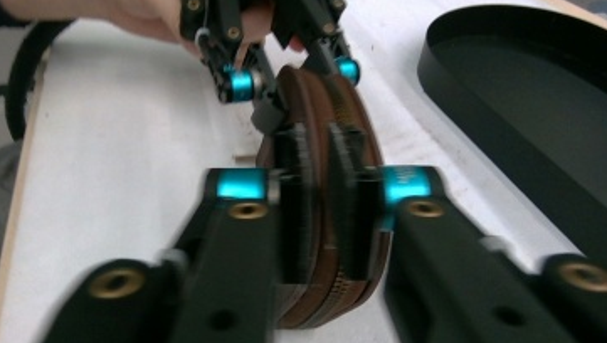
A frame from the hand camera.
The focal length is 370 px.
Find the distance between the spot at (116, 187) and the camera. Give it in inches. A rough figure will do.
8 inches
Find the distance between the spot at (443, 199) and the camera. Give it in inches. A rough figure will do.
3 inches
Find the distance between the spot at (145, 211) and the camera. Give it in inches. A rough figure will do.
8 inches
Find the distance between the spot at (380, 66) and the camera. Give it in inches. A rough figure will do.
12 inches
Find the distance between the spot at (79, 266) and the camera. Give it in inches. A rough figure will do.
7 inches
Find the distance between the spot at (113, 236) and the camera. Give it in inches. A rough figure will do.
8 inches
